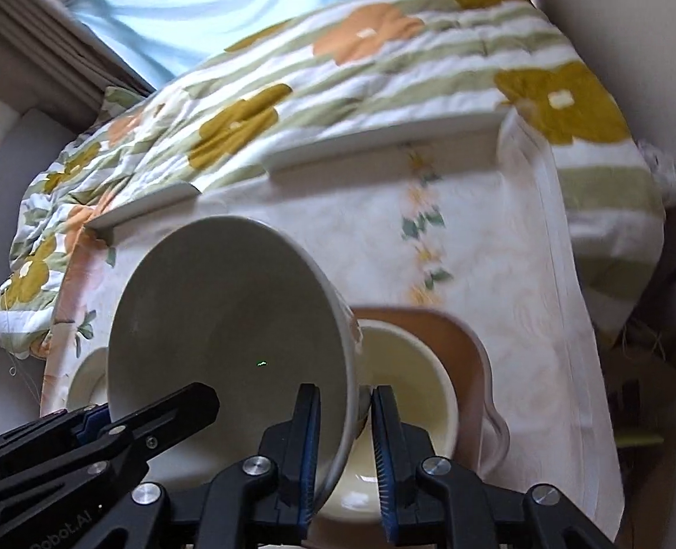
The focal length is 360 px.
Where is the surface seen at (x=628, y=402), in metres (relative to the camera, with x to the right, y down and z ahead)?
(0.639, 0.264, 0.566)

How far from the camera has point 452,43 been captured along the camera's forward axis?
2.272ft

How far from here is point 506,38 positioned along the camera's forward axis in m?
0.637

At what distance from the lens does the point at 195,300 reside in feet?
0.519

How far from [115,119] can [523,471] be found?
1820mm

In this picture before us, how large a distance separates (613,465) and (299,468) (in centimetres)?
22.0

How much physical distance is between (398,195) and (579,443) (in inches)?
10.08

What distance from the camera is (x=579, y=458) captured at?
0.183 meters

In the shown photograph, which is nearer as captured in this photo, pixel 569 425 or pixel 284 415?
pixel 284 415

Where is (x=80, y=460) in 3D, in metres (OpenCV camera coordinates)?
(-0.082, 0.057, 0.082)

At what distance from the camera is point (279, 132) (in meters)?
0.735

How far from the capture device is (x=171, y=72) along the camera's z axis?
143.8 centimetres

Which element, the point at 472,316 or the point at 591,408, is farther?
the point at 472,316

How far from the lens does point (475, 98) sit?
597 mm

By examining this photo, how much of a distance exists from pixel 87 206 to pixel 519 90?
52.55 inches

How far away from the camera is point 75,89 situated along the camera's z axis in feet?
4.132

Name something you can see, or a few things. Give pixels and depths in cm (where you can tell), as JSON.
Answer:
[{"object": "cream bowl", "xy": [400, 392]}, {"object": "pink-rimmed plate", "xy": [465, 350]}, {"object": "flowered duvet", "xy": [341, 62], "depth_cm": 80.4}]

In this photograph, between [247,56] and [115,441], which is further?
[247,56]
